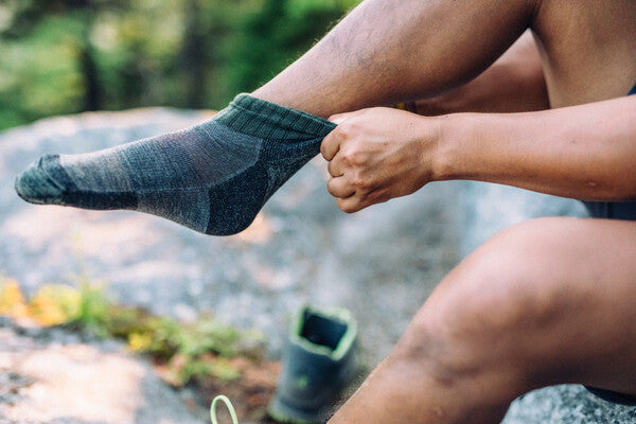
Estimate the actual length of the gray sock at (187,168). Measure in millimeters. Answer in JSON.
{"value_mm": 320}
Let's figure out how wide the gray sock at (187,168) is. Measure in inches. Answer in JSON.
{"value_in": 4.0}
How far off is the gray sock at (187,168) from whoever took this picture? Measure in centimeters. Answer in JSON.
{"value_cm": 82.4}
